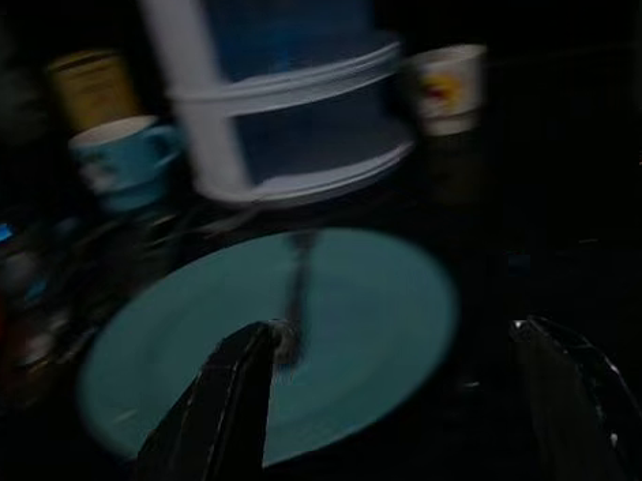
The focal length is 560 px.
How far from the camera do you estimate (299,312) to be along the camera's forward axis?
36.2 centimetres

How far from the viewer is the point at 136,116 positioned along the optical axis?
655mm

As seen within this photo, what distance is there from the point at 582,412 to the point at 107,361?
0.32 meters

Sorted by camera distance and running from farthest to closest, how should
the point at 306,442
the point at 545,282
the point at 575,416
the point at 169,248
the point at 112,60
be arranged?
the point at 112,60 > the point at 169,248 > the point at 545,282 > the point at 306,442 > the point at 575,416

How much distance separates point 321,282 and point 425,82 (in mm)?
312

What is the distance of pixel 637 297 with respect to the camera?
31.1cm

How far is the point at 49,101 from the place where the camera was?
2.047 feet

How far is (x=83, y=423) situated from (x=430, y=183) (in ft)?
1.13

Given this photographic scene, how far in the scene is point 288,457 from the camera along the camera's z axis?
0.25m

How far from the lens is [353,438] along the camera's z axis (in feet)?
0.87

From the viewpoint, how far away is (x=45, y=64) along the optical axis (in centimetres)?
63.5

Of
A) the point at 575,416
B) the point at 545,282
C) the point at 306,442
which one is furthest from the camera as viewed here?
the point at 545,282

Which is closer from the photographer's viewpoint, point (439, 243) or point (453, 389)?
point (453, 389)

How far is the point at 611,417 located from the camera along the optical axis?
73 mm

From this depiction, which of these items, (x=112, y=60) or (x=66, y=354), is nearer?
(x=66, y=354)

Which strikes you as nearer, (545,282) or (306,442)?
(306,442)

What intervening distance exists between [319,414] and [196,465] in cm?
21.3

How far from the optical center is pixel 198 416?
0.08m

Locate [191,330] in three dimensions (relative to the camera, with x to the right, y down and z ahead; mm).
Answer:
(-83, 58, 366)

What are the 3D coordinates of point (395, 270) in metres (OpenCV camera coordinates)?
(0.050, 0.019, 0.363)

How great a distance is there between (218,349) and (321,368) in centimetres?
22.1

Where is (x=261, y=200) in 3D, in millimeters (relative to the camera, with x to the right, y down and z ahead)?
(-55, -37, 526)

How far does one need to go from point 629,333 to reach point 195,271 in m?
0.29
